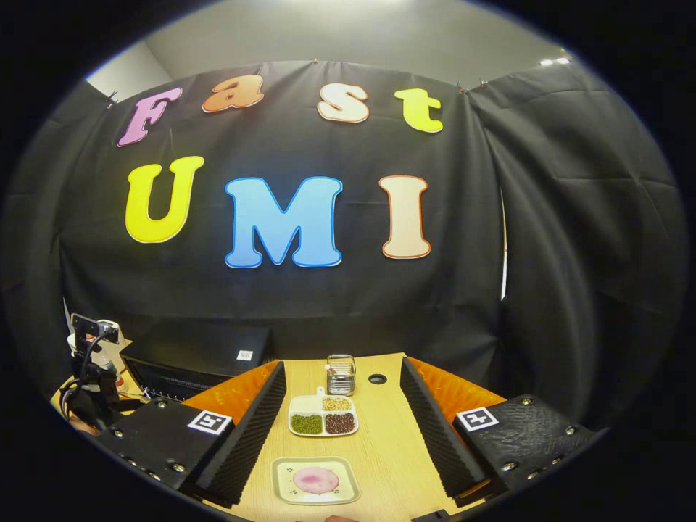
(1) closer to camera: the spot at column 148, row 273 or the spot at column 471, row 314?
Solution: The spot at column 148, row 273.
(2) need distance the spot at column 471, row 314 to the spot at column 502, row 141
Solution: 845 mm.
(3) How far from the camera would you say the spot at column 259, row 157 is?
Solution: 641 mm.
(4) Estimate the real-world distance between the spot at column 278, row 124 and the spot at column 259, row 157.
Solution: 162 mm.
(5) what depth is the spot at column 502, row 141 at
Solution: 721 mm.
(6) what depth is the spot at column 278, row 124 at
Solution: 645 mm.
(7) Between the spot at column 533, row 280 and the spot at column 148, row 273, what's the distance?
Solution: 1332 mm.
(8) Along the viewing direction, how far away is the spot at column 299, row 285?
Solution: 696 mm.
